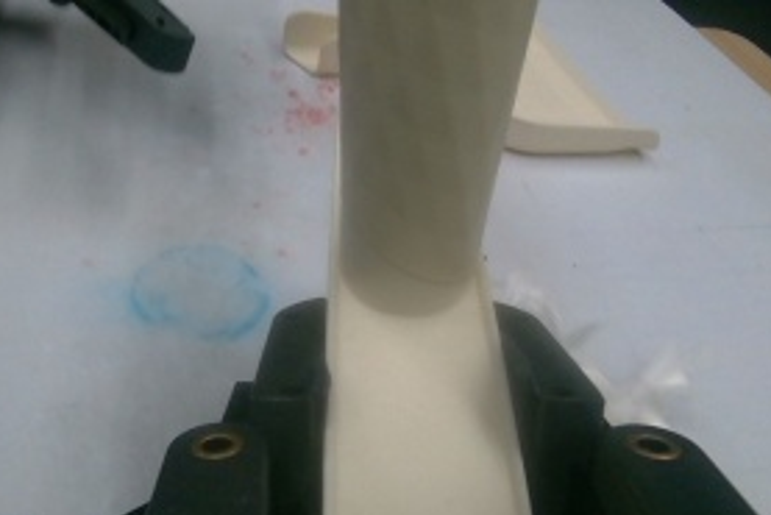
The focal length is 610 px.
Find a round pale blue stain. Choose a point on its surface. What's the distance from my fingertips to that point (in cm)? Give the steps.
Where the fingertips would meet: at (399, 380), depth ≈ 11.2 cm
Round pale blue stain: at (199, 288), depth ≈ 21.5 cm
Ahead = object depth − fingertip depth = 21.5 − 11.2 = 10.3 cm
Right of the fingertips ≈ -6.3 cm
Down from the fingertips ≈ -2.5 cm
Total distance = √(ahead² + right² + down²) = √(10.3² + (-6.3)² + (-2.5)²) = 12.3 cm
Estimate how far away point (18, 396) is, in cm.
17.8
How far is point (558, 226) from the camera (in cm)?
27.2
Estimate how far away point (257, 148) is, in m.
0.273
